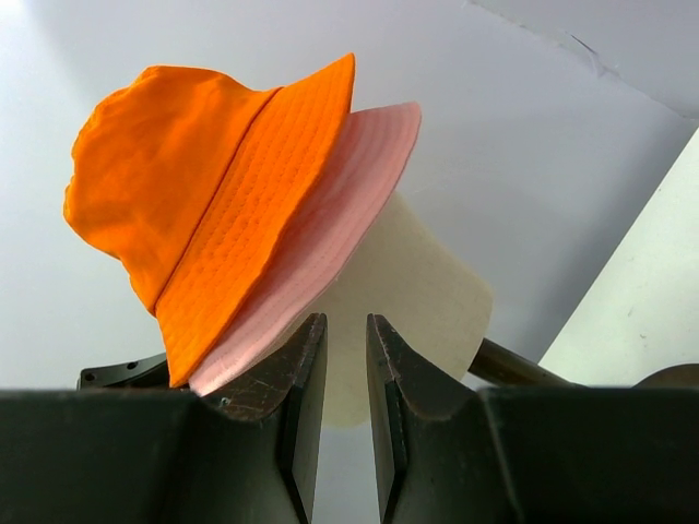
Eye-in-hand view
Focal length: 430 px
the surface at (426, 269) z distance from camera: 283 millimetres
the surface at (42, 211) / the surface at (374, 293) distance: 646 millimetres
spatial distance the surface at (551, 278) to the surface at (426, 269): 411 millimetres
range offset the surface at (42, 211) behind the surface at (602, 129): 106 millimetres
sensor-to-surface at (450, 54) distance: 559 millimetres
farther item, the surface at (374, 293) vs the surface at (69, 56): the surface at (69, 56)
